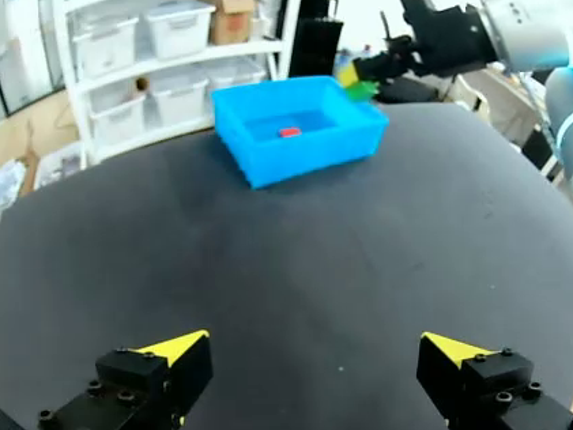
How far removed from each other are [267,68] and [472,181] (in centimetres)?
152.5

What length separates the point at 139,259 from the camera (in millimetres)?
289

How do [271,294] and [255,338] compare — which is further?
[271,294]

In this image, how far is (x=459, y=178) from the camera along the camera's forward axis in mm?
460

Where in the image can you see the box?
(301,129)

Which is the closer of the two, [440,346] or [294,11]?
[440,346]

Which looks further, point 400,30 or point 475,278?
point 400,30

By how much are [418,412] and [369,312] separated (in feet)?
0.395

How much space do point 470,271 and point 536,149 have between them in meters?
2.217

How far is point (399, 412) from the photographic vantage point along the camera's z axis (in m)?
0.207

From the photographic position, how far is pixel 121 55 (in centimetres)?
98.4

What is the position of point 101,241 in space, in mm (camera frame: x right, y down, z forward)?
(-226, 28, 296)

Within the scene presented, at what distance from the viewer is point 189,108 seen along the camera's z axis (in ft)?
4.645

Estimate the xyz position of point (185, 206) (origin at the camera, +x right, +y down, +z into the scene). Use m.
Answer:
(-0.126, -0.012, 0.345)

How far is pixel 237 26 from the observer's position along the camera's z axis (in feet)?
3.889

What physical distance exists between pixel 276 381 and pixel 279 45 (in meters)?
1.547

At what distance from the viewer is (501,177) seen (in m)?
0.497

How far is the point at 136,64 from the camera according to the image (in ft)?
3.433
